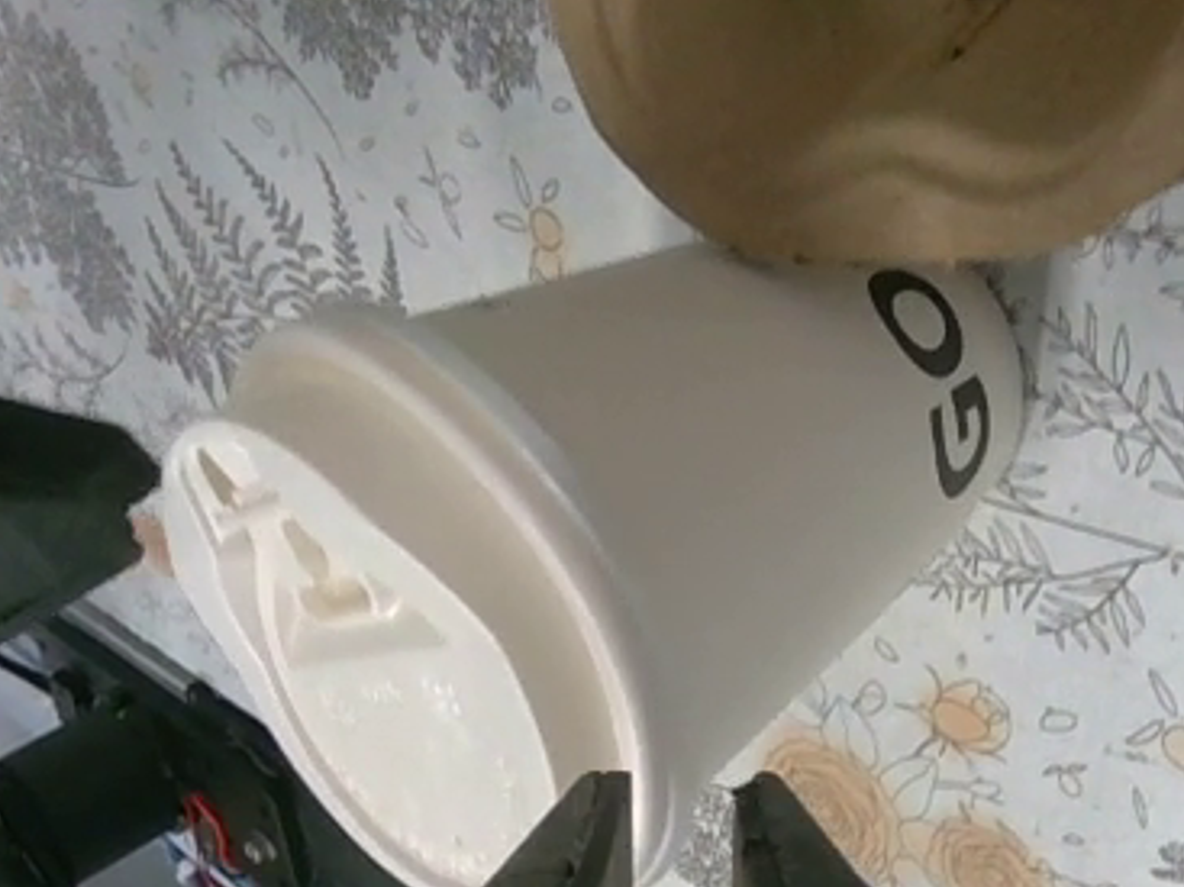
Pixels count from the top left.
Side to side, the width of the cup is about 3.1in.
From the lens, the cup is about 6.1in away.
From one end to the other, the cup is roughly 4.5in.
